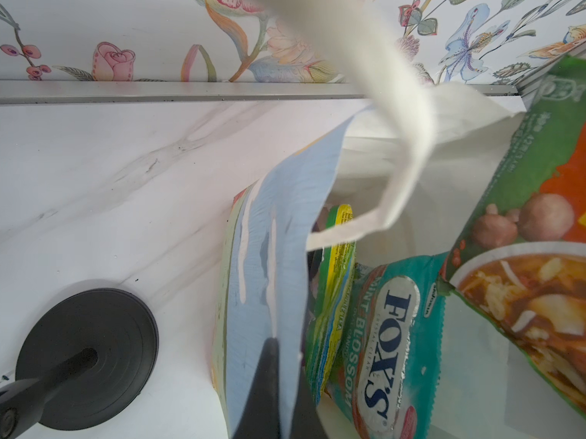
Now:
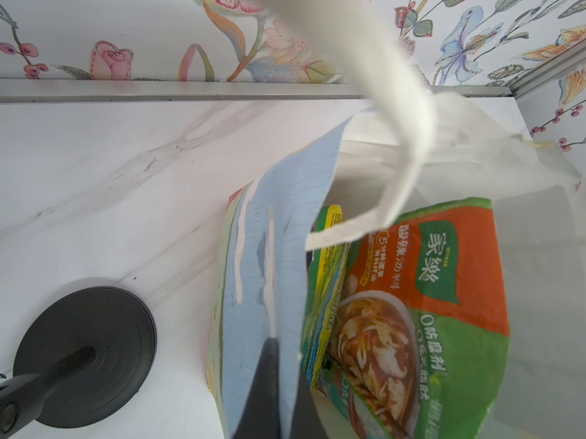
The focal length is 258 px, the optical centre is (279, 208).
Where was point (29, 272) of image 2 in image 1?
[31, 274]
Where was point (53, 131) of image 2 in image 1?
[55, 132]
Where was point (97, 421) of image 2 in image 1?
[100, 423]
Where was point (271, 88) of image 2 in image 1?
[273, 88]
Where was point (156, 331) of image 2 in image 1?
[158, 332]
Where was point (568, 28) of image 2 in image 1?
[576, 25]
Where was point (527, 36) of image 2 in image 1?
[534, 34]
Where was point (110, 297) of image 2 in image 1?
[111, 299]
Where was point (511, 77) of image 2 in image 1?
[517, 76]
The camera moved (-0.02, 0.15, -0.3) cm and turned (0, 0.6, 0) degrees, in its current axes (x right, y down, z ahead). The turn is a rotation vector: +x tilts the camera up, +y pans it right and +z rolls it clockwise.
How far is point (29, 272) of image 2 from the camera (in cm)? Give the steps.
In image 1: (31, 274)
Lens distortion: small
Without the rotation = (31, 274) rotated by (0, -0.6, 0) degrees = (26, 275)
Parallax in x = 26 - 29 = -3 px, too small to triangulate
Depth ≈ 25.5 cm
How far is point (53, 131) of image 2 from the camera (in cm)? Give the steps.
In image 1: (55, 132)
Lens distortion: small
Without the rotation = (55, 132) rotated by (0, -0.6, 0) degrees = (50, 131)
Parallax in x = 50 - 53 = -3 px, too small to triangulate
Depth ≈ 29.2 cm
